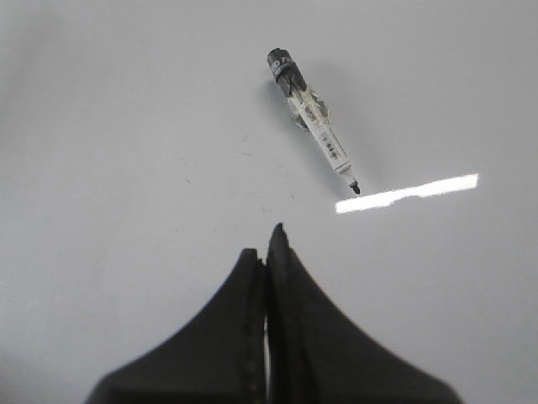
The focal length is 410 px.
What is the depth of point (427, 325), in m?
0.325
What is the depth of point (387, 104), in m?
0.350
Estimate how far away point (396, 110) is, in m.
0.348
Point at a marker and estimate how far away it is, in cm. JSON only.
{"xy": [308, 109], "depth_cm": 33.3}
